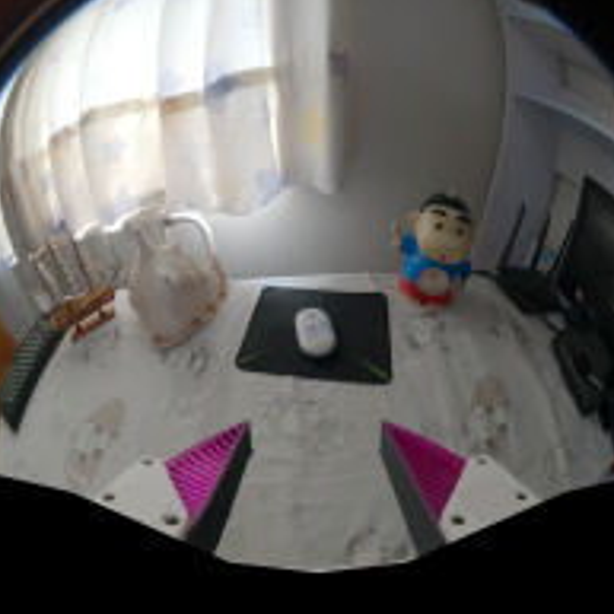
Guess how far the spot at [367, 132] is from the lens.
58.1 cm
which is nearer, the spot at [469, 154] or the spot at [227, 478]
the spot at [227, 478]
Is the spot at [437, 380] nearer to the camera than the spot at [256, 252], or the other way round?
the spot at [437, 380]
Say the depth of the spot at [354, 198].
71.7 cm
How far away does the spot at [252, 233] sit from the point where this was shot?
78.8 cm
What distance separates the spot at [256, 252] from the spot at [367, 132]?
47.7 cm
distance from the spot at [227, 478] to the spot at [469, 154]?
86.1 cm
